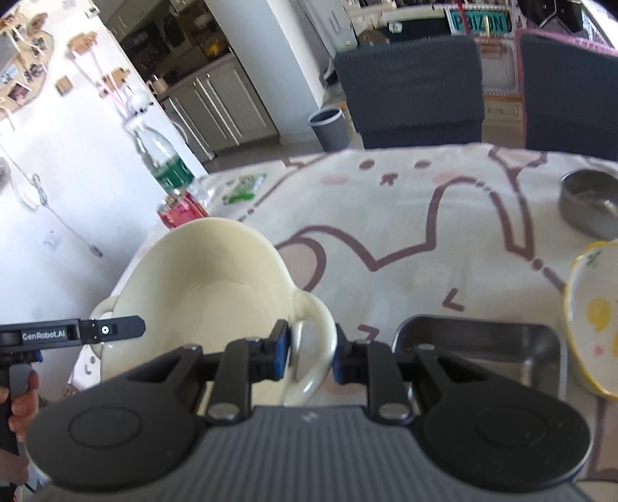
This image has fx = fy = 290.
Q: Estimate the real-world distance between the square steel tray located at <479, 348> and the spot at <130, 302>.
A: I'd say 281 millimetres.
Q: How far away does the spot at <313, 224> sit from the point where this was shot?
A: I'd say 387 millimetres.
